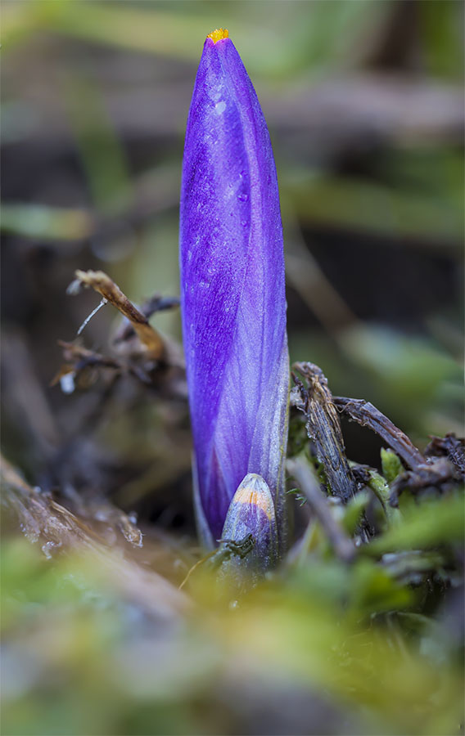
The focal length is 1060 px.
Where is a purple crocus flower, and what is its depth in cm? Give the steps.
Location: (233, 290)
Edges: (221, 29), (258, 536)
Size in pixels = √((258 − 221)² + (536 − 29)²) = 508 px
Physical size ≈ 4.5 cm
Depth = focal length × physical size / size in pixels = 1060 × 4.5 / 508 = 9.4 cm
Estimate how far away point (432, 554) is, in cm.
8.0
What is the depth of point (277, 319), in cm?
9.4
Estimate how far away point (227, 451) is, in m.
0.10
